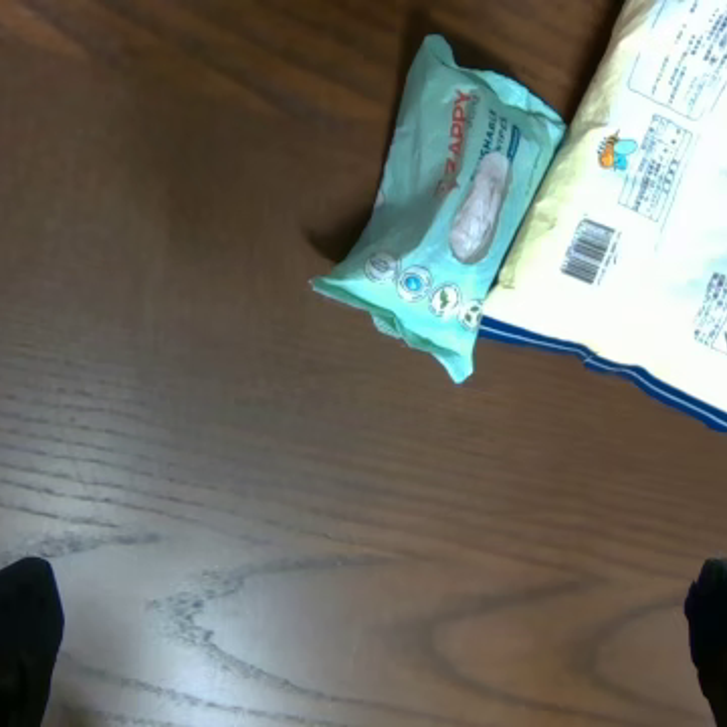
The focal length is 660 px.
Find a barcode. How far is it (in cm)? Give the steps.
Position in the image: (588, 247)
Opposite edges: (578, 280), (602, 224)
Size in pixels = √((602 - 578)² + (280 - 224)²) = 61 px
Physical size ≈ 2.4 cm
Depth = focal length · physical size / size in pixels = 660 · 2.4 / 61 = 26.0 cm
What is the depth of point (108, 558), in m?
0.271
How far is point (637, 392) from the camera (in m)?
0.329
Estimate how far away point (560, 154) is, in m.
0.275
